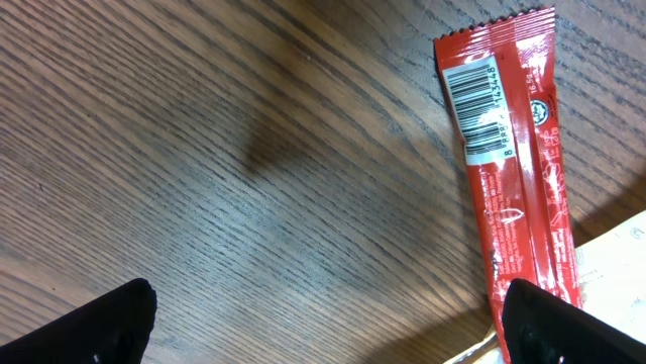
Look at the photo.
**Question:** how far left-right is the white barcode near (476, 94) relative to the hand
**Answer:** right by 4.9 cm

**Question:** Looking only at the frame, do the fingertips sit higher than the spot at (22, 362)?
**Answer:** yep

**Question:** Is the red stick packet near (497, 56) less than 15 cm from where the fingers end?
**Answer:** yep

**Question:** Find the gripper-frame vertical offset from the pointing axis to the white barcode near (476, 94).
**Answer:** up by 5.2 cm

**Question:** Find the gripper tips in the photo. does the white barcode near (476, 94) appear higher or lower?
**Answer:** higher

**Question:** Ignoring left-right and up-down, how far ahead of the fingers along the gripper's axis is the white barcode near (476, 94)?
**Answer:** about 3.5 cm

